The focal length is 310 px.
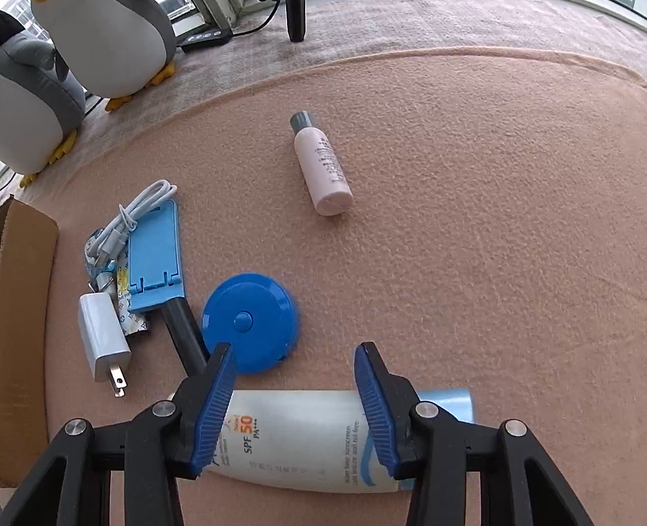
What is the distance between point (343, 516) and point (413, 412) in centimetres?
9.2

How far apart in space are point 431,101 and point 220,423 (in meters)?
0.215

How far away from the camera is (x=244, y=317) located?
5.63 inches

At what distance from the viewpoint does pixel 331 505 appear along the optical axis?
117 millimetres

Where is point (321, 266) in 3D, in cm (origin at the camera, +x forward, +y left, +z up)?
(15.9, 0.1, -0.2)

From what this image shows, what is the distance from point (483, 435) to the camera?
6.8cm

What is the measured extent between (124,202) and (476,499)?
1.005ft

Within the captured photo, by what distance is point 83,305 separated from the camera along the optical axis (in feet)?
0.479

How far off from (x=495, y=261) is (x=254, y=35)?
0.311 m

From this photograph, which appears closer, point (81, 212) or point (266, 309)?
point (266, 309)

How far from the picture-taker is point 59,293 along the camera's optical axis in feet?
0.650

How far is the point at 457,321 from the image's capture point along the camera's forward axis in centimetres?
13.6

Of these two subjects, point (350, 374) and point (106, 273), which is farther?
point (106, 273)

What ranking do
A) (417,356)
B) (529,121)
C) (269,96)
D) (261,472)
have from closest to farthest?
(261,472)
(417,356)
(529,121)
(269,96)

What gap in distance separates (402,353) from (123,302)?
0.167 meters

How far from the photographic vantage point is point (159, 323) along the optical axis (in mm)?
167

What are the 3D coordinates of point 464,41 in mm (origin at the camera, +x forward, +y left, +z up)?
(202, -129, 194)

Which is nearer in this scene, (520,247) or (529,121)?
(520,247)

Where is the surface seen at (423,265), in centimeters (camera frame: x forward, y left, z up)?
(14.8, -5.0, -0.1)

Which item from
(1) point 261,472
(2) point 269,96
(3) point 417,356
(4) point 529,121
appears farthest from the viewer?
(2) point 269,96

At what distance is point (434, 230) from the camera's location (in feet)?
0.501

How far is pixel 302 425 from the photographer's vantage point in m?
0.109

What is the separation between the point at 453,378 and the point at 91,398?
231 mm
